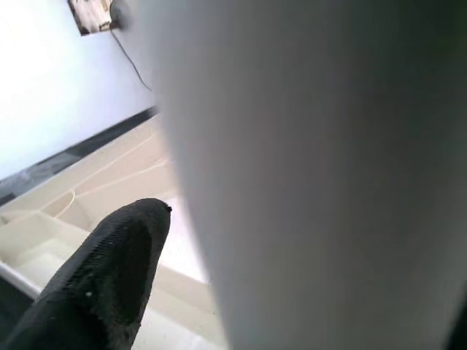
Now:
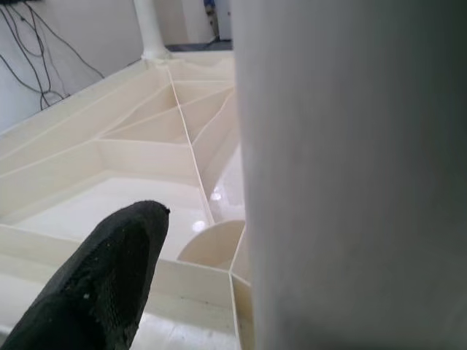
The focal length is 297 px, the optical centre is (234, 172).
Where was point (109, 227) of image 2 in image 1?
on the gripper
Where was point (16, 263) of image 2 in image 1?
hidden
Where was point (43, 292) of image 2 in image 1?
on the gripper
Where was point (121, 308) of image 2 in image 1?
on the gripper
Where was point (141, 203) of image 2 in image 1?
on the gripper
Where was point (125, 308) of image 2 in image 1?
on the gripper
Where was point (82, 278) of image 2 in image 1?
on the gripper
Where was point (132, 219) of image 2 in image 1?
on the gripper
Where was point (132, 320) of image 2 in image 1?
on the gripper
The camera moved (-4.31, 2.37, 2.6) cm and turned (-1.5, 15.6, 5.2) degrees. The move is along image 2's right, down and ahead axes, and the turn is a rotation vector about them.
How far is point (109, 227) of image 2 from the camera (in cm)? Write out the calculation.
Same point in image 1: it moves with the camera, so can't triangulate
Depth ~ 7.5 cm
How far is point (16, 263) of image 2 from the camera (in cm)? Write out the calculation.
Same point in image 1: hidden, so can't triangulate
Depth ~ 18.6 cm
